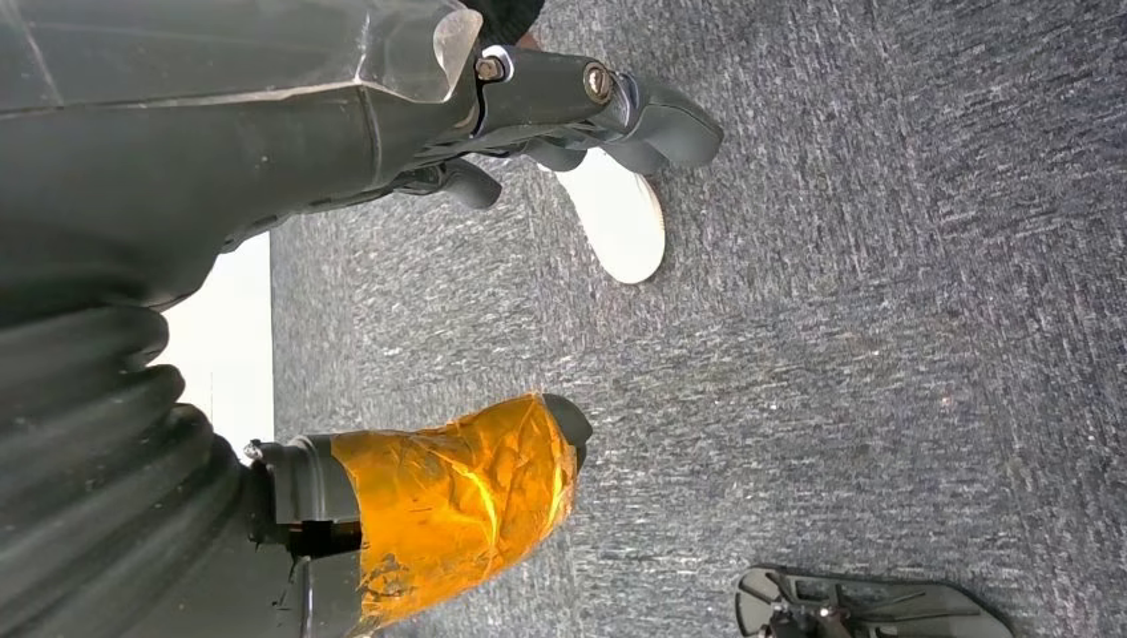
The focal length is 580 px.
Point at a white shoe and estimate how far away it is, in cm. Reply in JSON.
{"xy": [615, 202], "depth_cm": 67.4}
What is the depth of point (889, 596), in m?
0.476
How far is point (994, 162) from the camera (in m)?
0.462
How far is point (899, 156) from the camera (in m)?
0.507
